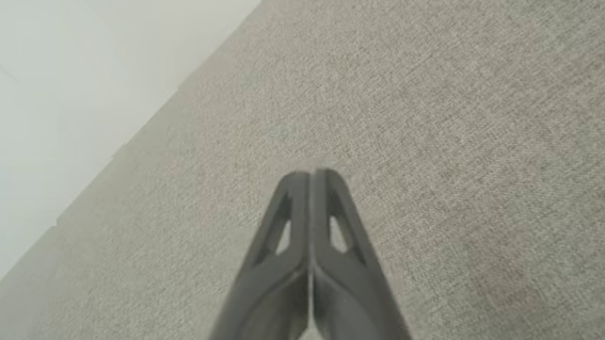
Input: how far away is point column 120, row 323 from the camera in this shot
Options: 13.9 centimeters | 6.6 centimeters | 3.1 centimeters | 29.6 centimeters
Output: 29.6 centimeters
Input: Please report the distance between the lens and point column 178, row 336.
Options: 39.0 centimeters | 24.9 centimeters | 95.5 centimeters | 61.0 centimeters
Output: 24.9 centimeters
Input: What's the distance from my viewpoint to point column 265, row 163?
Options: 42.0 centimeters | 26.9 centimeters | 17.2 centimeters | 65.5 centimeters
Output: 26.9 centimeters
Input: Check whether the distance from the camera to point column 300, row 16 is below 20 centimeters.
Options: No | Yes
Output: No
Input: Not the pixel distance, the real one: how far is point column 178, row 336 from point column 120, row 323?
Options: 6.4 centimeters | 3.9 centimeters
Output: 6.4 centimeters
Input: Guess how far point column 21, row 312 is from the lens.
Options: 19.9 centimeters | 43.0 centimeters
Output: 43.0 centimeters
